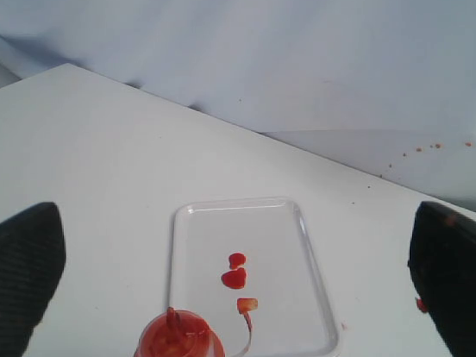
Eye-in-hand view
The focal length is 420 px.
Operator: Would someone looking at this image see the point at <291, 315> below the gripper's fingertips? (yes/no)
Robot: Yes.
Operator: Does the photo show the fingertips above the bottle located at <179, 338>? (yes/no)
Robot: Yes.
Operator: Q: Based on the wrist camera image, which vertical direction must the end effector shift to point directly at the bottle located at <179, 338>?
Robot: Go down to aim at the bottle located at <179, 338>.
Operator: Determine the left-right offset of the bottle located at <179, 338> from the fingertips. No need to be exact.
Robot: About 35 millimetres left.
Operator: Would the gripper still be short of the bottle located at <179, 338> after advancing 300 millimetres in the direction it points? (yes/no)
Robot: No
